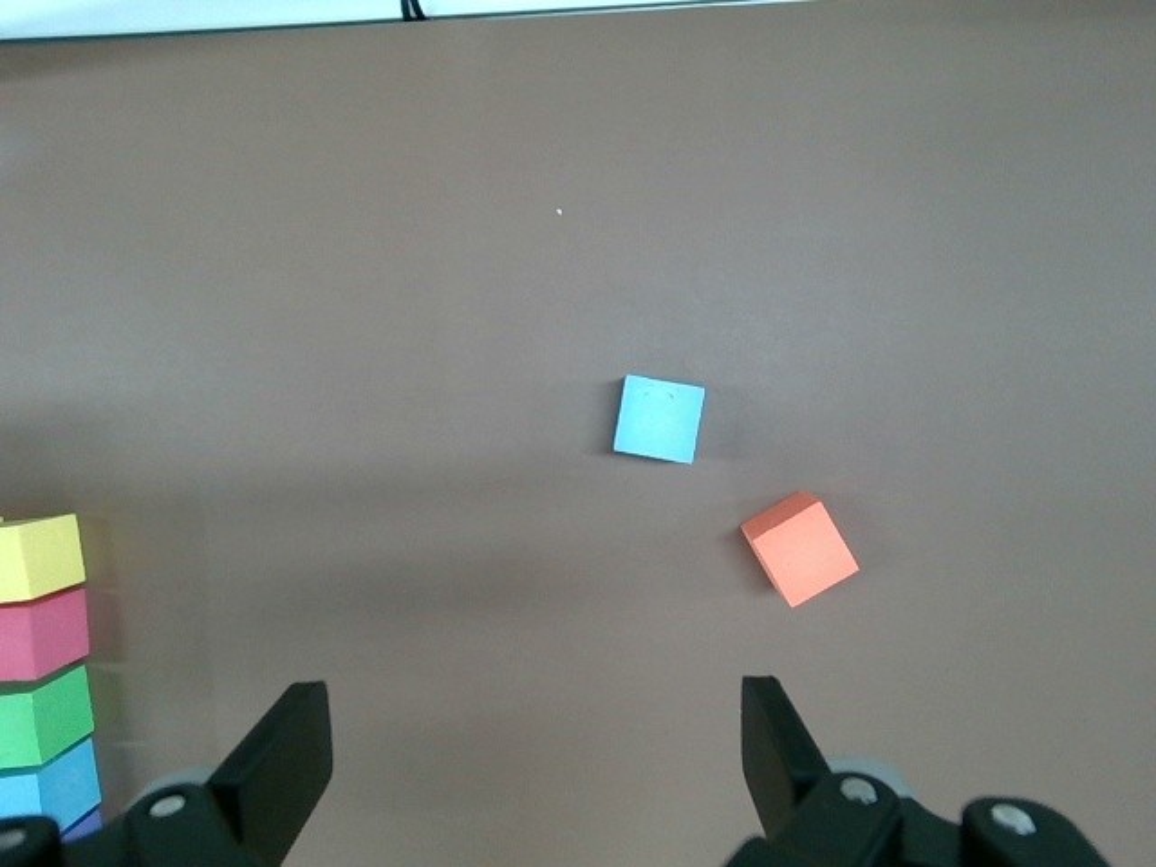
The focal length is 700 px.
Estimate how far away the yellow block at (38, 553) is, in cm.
57.9
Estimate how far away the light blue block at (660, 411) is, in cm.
52.9
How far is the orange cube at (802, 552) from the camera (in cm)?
55.0
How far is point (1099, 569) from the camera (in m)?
0.586
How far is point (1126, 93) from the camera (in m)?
0.563
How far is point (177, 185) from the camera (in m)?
0.590
